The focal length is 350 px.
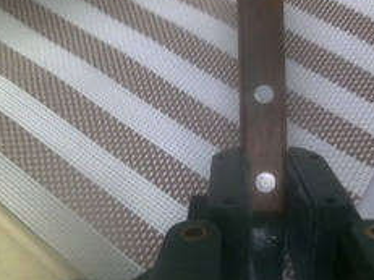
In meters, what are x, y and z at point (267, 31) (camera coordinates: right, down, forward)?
(0.022, -0.029, 0.093)

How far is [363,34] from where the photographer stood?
0.131 m

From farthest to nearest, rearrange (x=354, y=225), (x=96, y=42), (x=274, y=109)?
(x=96, y=42)
(x=274, y=109)
(x=354, y=225)

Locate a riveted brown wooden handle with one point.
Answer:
(261,60)

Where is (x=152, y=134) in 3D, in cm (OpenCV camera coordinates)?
(-1.2, -0.2, 12.8)

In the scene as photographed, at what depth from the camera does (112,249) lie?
0.376 ft

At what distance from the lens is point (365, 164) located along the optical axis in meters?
0.111

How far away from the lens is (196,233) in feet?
0.226

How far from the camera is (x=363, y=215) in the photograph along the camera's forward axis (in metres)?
0.105

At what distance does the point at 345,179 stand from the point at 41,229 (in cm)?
10.2

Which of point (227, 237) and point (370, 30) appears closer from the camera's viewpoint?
point (227, 237)

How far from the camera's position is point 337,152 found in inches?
4.51

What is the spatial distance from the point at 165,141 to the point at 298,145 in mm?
46

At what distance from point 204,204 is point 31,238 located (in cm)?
6.6

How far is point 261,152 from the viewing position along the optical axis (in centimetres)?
8.6

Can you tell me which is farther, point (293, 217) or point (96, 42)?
point (96, 42)

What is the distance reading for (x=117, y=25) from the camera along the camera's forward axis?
0.494ft

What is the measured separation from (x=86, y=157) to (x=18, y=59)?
5.4cm

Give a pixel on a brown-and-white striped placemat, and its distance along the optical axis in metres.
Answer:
(91, 83), 0.141 metres
